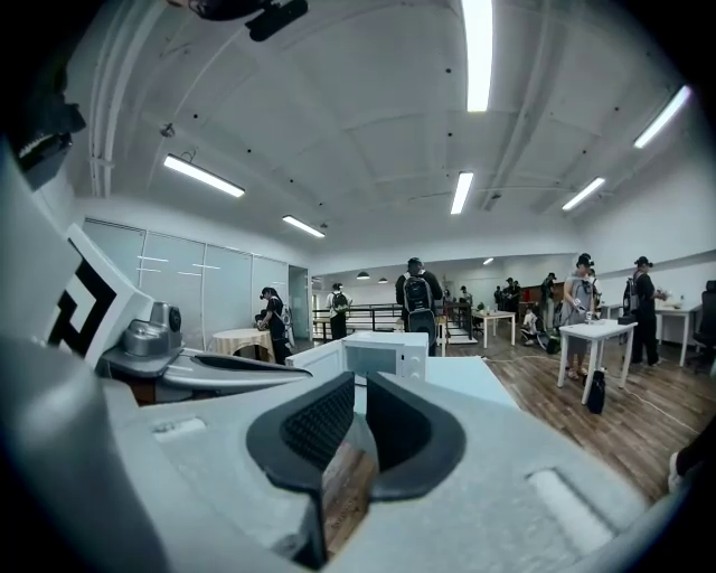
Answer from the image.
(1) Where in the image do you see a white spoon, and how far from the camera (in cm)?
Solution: no white spoon in view
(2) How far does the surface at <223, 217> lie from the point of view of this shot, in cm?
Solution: 261
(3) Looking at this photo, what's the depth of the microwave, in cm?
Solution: 100
